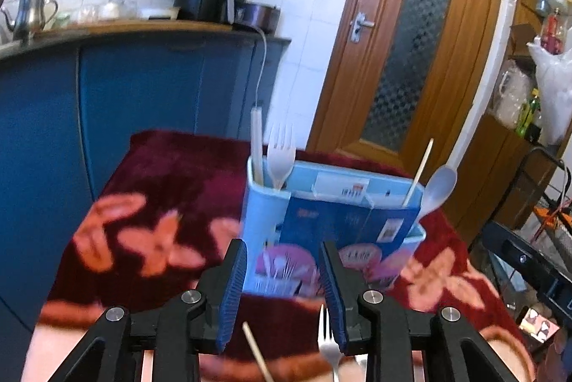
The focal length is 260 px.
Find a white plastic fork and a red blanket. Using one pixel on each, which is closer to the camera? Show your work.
White plastic fork: pixel (282, 144), depth ~ 23.5 cm
Red blanket: pixel (162, 221), depth ~ 28.3 cm
Depths: 23.5 < 28.3
Closer to the camera: white plastic fork
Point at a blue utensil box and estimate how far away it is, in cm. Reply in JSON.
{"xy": [376, 236], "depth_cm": 21.1}
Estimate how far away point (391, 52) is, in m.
1.23
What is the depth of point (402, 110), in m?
1.36
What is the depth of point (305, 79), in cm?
147.0
